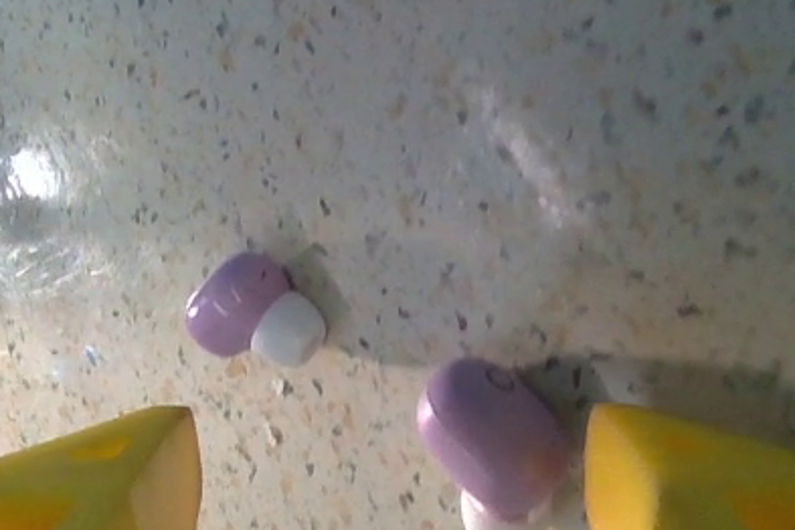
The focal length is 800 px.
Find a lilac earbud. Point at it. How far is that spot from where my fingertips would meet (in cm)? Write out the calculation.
Where the fingertips would meet: pixel (391, 446), depth ≈ 9.3 cm
Lilac earbud: pixel (486, 425), depth ≈ 10.4 cm
Forward = object depth − fingertip depth = 10.4 − 9.3 = 1.1 cm
Right of the fingertips ≈ 1.3 cm
Down from the fingertips ≈ 0.2 cm
Distance = √(forward² + right² + down²) = √(1.1² + 1.3² + 0.2²) = 1.7 cm
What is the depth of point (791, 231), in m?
0.086
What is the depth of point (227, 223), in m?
0.152
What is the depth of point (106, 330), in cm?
18.9
